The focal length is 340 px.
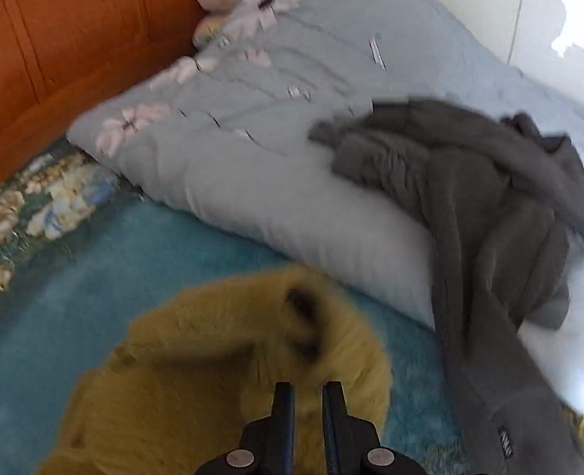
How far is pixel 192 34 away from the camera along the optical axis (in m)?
0.983

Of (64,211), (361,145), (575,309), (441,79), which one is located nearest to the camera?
(575,309)

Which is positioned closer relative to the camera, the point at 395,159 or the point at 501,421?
the point at 501,421

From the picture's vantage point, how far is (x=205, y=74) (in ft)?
2.252

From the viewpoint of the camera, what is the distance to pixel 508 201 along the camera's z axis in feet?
1.048

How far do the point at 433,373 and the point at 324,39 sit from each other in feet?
2.317

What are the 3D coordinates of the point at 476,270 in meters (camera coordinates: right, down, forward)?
(0.159, 0.023, 0.266)

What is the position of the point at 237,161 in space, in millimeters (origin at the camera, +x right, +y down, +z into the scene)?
(-75, -109, 471)

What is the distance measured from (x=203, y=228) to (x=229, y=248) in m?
0.058

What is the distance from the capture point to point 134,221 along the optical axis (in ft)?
1.601

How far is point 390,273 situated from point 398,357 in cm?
8.7

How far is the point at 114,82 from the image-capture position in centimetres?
83.5

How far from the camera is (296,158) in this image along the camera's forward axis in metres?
0.483

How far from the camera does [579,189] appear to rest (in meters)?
0.336

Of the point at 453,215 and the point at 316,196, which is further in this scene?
the point at 316,196

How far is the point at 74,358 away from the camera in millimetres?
335

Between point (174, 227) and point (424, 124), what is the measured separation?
0.369m

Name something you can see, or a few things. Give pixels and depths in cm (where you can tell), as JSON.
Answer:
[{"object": "sweater", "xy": [206, 384]}, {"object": "dark grey garment", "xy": [489, 211], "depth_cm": 31.1}, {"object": "orange wooden headboard", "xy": [0, 61]}]
